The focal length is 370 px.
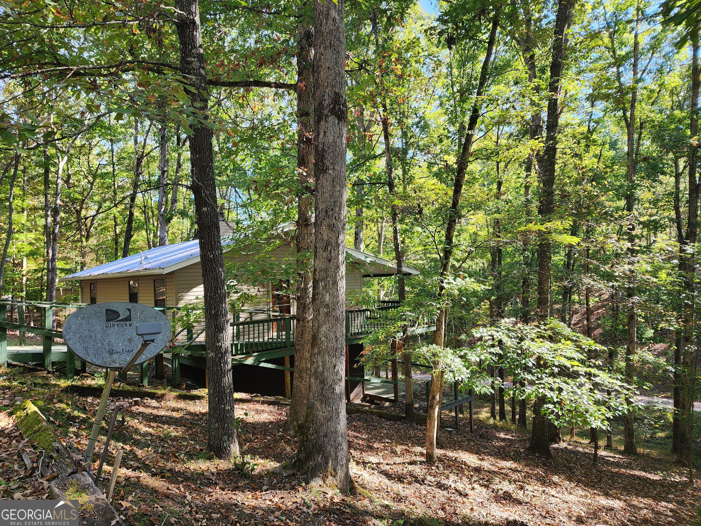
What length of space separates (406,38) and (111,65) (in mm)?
11236

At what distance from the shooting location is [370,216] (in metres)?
11.0

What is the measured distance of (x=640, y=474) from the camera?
38.3ft

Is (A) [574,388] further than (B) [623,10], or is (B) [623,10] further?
(B) [623,10]

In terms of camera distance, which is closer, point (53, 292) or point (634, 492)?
point (634, 492)

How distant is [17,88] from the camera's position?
9.39 m

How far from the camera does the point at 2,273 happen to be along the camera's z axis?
17328 mm

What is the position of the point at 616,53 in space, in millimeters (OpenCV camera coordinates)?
(10675, -8378, 14977)

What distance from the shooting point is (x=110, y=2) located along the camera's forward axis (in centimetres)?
474

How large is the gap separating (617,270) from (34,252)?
2973 cm

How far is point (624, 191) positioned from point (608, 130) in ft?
41.2

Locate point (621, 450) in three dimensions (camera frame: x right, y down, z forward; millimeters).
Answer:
(11200, 7752, 15461)

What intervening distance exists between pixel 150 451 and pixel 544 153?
11725mm

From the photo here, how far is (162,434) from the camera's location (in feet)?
20.8

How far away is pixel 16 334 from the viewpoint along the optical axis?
2102cm

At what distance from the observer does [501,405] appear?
1922cm

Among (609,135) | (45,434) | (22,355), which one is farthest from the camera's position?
(609,135)

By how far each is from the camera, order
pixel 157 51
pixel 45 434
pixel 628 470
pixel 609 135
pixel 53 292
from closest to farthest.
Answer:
pixel 45 434 → pixel 157 51 → pixel 628 470 → pixel 53 292 → pixel 609 135

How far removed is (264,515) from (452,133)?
827 centimetres

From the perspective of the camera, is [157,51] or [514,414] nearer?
[157,51]

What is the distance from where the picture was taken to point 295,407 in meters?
7.92

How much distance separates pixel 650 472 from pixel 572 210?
8.95 meters

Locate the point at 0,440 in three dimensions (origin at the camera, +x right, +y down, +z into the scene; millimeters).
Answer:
(-3792, 1920, 4047)
